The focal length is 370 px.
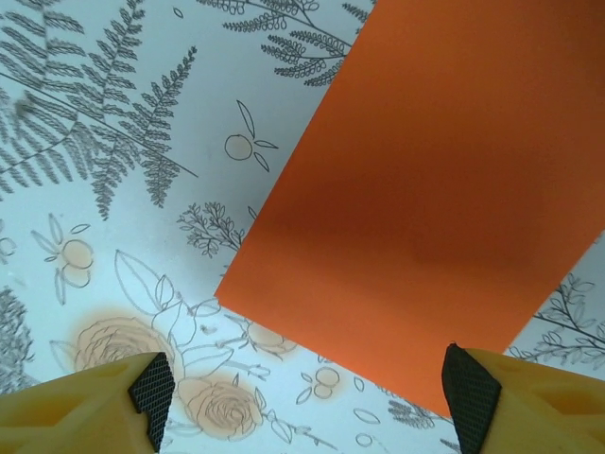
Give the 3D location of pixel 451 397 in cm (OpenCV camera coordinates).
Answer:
(3.6, 4.2, 9.1)

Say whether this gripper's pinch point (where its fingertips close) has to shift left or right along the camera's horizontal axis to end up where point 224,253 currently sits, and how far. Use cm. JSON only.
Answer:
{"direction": "left", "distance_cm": 2.8}

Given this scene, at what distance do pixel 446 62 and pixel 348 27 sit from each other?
3.0 cm

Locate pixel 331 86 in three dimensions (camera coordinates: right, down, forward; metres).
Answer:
(0.008, -0.041, 0.109)

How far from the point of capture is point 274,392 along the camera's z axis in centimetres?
13.8

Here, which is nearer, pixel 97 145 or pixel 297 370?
pixel 97 145

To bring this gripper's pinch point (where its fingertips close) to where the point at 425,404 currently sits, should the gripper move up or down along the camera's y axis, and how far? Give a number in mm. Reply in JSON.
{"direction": "down", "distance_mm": 31}

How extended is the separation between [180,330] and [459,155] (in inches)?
4.37

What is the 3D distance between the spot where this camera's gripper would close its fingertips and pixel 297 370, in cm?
4.5

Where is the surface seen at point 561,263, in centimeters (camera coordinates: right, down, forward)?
(8.5, 1.2, 12.1)

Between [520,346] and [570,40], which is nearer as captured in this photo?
[570,40]

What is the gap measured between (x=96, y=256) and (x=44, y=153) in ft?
0.120

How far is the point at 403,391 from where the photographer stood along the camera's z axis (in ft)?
0.446

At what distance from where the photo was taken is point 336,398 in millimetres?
138

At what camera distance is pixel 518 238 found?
0.391 feet

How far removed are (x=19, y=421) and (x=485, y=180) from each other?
127 mm

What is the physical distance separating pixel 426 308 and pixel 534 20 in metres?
0.092

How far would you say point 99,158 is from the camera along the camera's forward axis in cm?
11.6

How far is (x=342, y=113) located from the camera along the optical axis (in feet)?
0.363

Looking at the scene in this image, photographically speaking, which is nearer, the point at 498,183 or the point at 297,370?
the point at 498,183

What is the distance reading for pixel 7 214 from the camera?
121 millimetres

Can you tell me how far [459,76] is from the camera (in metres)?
0.107

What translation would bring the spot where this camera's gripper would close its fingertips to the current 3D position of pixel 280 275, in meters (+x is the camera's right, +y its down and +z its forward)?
(-0.010, -0.019, 0.032)

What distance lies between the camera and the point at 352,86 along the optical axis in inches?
4.27

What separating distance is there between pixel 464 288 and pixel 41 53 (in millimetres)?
151
